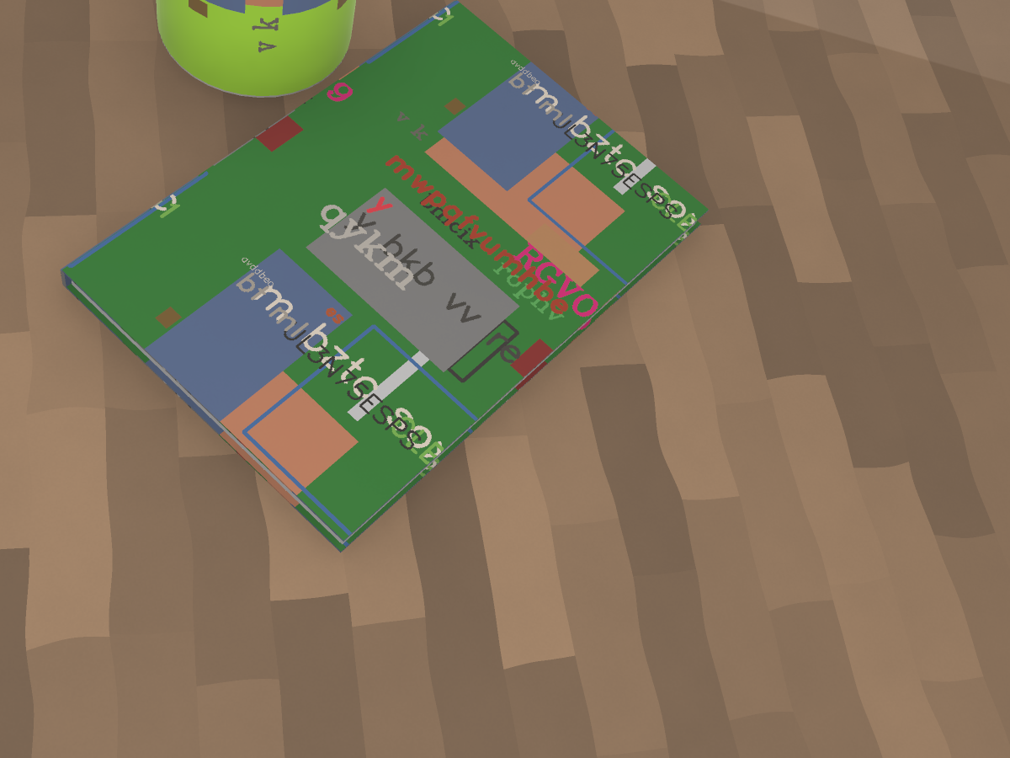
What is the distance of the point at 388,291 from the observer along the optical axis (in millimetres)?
477

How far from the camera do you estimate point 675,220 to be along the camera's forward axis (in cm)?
51.7

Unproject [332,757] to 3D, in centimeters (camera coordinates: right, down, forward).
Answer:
(-5.1, 11.3, 40.8)

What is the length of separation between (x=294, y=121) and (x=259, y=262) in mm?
63

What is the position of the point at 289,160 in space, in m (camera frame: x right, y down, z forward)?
(-0.078, -0.079, 0.495)

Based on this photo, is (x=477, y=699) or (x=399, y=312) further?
(x=399, y=312)

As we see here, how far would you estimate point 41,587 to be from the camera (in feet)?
1.36

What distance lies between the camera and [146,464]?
1.447ft

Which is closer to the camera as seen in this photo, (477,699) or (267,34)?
(477,699)

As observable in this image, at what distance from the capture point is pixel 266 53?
0.49 m

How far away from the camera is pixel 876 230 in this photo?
0.55 m

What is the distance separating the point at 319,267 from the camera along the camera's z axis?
0.48 m

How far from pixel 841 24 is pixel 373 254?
0.826ft

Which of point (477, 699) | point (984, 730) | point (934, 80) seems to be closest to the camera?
point (477, 699)

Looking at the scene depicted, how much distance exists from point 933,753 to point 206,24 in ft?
1.15

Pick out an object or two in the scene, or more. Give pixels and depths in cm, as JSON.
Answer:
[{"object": "book", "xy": [385, 265], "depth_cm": 48.2}]

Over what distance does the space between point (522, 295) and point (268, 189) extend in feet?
0.32

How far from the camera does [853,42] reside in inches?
23.46
